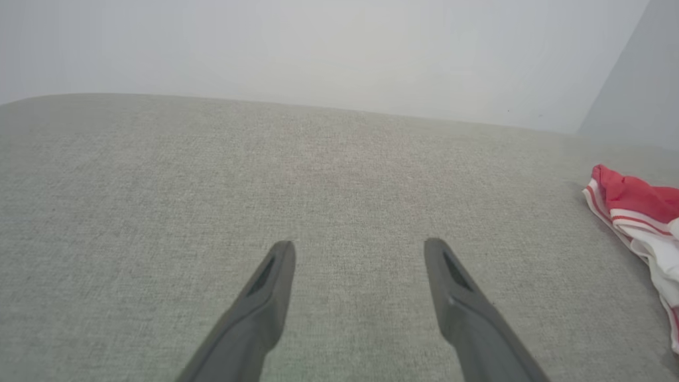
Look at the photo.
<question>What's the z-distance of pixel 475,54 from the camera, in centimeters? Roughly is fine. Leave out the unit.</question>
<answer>55</answer>
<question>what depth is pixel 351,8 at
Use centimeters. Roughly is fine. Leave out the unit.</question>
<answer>51</answer>
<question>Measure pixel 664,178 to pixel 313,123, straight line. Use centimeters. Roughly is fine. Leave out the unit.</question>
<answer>38</answer>
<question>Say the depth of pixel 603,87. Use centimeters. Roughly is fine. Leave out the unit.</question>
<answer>57</answer>
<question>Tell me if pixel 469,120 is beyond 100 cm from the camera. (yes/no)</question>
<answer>No</answer>
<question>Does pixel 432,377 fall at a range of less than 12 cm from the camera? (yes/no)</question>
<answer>No</answer>
